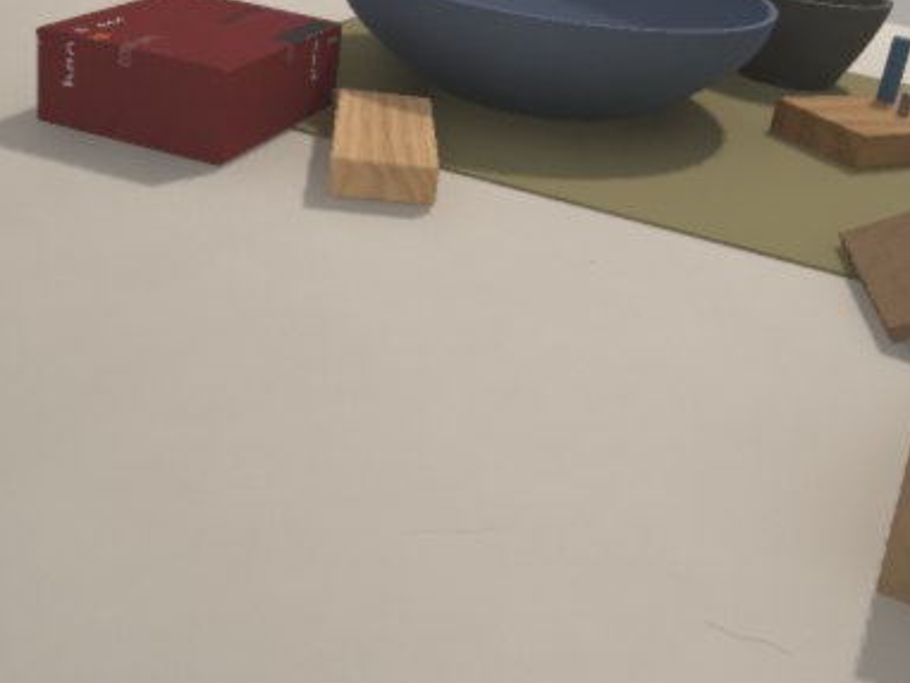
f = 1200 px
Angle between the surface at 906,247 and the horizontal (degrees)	30
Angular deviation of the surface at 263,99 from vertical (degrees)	0
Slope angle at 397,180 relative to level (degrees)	89
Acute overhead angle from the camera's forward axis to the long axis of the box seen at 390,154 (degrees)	7
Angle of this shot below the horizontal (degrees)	27
